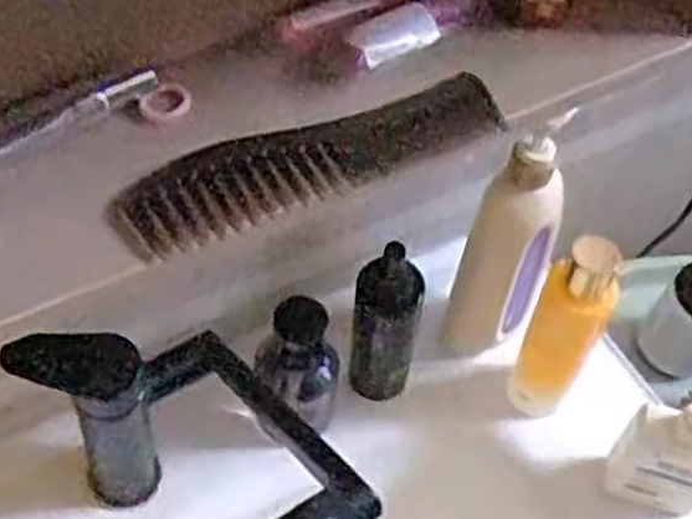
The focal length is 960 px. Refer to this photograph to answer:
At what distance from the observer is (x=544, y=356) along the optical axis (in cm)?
68.8

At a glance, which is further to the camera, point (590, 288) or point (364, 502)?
point (590, 288)

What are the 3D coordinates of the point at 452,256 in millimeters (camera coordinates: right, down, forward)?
(91, -3, 818)

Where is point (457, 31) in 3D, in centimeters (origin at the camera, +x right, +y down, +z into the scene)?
(6.1, -12.4, 52.3)

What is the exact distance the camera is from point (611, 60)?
0.536 meters

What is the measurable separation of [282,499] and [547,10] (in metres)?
0.412

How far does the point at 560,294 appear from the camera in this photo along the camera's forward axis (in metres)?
0.651

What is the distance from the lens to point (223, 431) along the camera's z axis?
0.732 metres

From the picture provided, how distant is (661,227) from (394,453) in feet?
1.420

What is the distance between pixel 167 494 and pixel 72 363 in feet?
0.682

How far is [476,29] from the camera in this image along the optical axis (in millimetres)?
521

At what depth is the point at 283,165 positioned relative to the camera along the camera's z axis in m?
0.450

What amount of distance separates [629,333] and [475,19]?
57.3 centimetres

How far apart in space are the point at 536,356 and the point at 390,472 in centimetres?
14.6

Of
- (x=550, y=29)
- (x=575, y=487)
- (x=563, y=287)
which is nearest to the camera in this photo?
(x=550, y=29)

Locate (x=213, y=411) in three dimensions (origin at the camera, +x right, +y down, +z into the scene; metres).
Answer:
(-0.102, 0.117, 0.732)

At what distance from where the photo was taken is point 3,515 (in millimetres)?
693

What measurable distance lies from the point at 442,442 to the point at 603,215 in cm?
35.9

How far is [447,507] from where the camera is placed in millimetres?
731

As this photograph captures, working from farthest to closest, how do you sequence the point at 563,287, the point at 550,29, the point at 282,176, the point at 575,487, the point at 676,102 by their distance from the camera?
the point at 676,102, the point at 575,487, the point at 563,287, the point at 550,29, the point at 282,176

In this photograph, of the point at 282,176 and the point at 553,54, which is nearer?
the point at 282,176

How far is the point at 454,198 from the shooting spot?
0.784 meters
